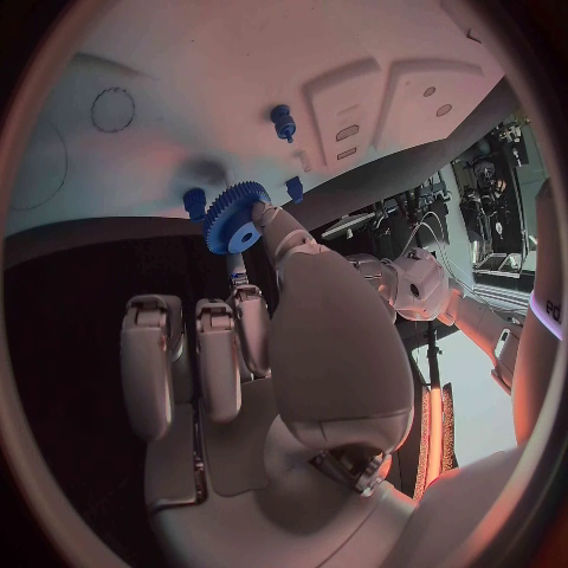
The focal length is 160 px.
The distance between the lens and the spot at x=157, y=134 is 2.4 inches.
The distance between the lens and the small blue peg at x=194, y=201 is 5.2 inches.
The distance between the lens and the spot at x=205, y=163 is 4.3 inches.
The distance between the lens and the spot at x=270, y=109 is 3.3 inches.
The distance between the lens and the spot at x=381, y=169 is 9.5 inches.
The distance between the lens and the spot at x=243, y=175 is 5.8 inches.
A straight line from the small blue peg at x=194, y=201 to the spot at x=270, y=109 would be 3.7 inches long.
